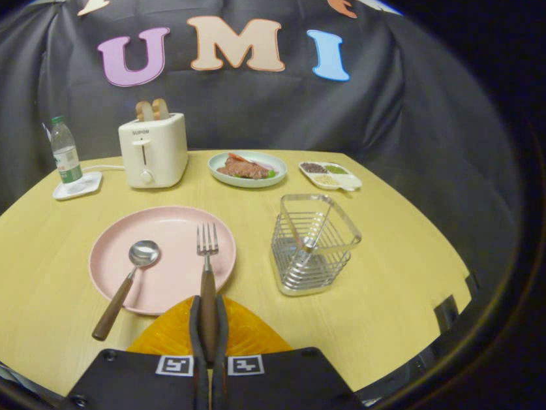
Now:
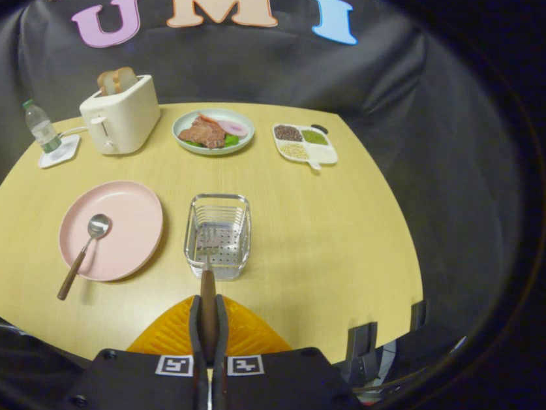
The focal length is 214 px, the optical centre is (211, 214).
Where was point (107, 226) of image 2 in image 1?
[157, 254]
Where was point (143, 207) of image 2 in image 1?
[200, 231]
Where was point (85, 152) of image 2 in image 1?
[110, 187]
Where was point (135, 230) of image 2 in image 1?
[191, 258]
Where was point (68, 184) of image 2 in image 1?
[93, 214]
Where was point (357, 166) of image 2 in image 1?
[378, 189]
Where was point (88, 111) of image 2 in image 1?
[130, 133]
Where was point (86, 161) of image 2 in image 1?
[111, 196]
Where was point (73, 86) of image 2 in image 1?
[91, 125]
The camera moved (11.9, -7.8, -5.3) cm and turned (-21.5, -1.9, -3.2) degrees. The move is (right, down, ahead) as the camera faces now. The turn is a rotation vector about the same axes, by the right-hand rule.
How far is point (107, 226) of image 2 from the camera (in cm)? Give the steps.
Match in image 1: (157, 254)
Lens distortion: too large to triangulate
Depth ≈ 35.3 cm
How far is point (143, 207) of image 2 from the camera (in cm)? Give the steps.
Match in image 1: (200, 231)
Lens distortion: small
Corrected for the turn = (200, 231) rotated by (21.5, 1.9, 3.2) degrees = (208, 148)
Parallax in x = 208 - 143 = 65 px
Pixels from centre = 208 - 211 = -3 px
Depth = (focal length · move right - pixels from centre · move ahead) / parallax = (214 · 11.9 - (-3) · (-5.3)) / 65 = (2546.6 - 15.9) / 65 = 2530.7 / 65 = 38.9 cm
